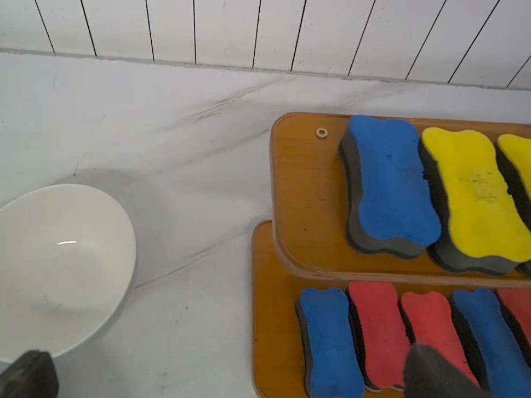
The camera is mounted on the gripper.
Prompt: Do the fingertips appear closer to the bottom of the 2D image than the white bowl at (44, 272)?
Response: Yes.

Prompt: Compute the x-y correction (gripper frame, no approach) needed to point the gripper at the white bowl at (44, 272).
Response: The gripper should go 142 mm to the left and 129 mm down.

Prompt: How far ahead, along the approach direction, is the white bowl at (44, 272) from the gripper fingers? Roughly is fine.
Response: I'd say 166 mm.

